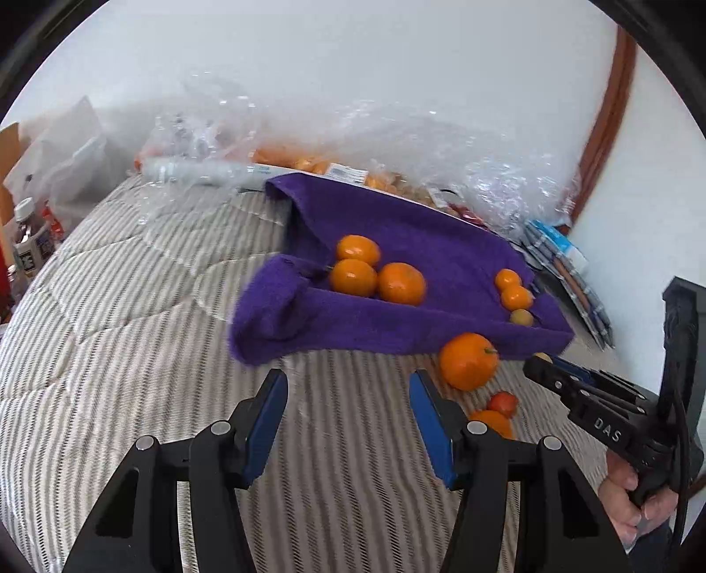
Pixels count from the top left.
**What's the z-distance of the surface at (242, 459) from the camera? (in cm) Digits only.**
6.4

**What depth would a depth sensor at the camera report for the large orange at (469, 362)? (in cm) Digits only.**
16.5

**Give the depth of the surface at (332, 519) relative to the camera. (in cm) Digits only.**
10.1

